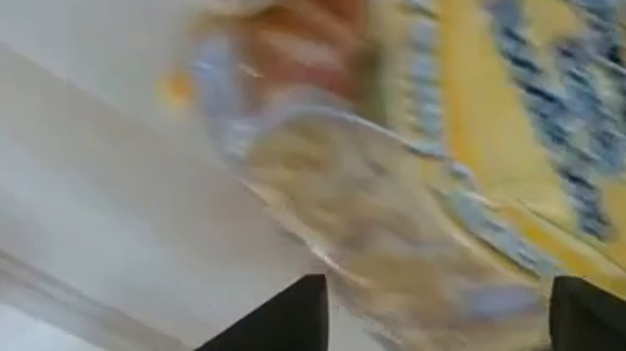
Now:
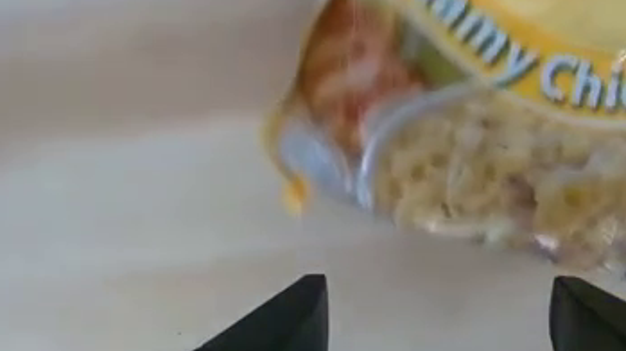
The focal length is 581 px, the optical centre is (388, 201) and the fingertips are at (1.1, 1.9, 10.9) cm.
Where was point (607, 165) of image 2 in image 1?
[432, 258]
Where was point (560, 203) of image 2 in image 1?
[380, 262]
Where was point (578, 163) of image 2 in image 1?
[416, 244]
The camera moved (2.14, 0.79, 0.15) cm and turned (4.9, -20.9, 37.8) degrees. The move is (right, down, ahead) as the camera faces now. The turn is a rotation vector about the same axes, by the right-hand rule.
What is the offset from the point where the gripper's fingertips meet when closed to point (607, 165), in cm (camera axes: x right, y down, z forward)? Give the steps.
Match in image 1: (432, 258)
Lens distortion: small
With the camera's turn undone = (432, 258) rotated by (-4.9, 20.9, -37.8) degrees = (694, 197)
Parallax in x = 694 - 607 = 87 px
Pixels from centre = 694 - 388 = 306 px
Depth = (focal length * move right - pixels from centre * move ahead) / parallax = (581 * 2.14 - 306 * 0.15) / 87 = (1243.34 - 45.9) / 87 = 1197.44 / 87 = 13.8 cm
Right of the camera = (x - centre x) * depth / focal length = (607 - 388) * 13.8 / 581 = 5.2 cm
Down from the camera = (y - centre y) * depth / focal length = (165 - 201) * 13.8 / 581 = -0.9 cm
From the fingertips = (right, down, depth) - fingertips = (5.2, -0.9, 13.8) - (1.1, 1.9, 10.9) = (4.1, -2.8, 2.9) cm
Would closing now pinch that exact spot? no
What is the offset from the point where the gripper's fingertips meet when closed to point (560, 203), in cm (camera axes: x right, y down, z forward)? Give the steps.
Match in image 1: (380, 262)
Lens distortion: small
With the camera's turn undone = (380, 262) rotated by (-4.9, 20.9, -37.8) degrees = (647, 235)
Parallax in x = 647 - 560 = 87 px
Pixels from centre = 647 - 388 = 259 px
Depth = (focal length * move right - pixels from centre * move ahead) / parallax = (581 * 2.14 - 259 * 0.15) / 87 = (1243.34 - 38.85) / 87 = 1204.49 / 87 = 13.8 cm
Right of the camera = (x - centre x) * depth / focal length = (560 - 388) * 13.8 / 581 = 4.1 cm
Down from the camera = (y - centre y) * depth / focal length = (203 - 201) * 13.8 / 581 = 0.0 cm
From the fingertips = (right, down, depth) - fingertips = (4.1, 0.0, 13.8) - (1.1, 1.9, 10.9) = (3.0, -1.9, 2.9) cm
Would closing now pinch that exact spot? no
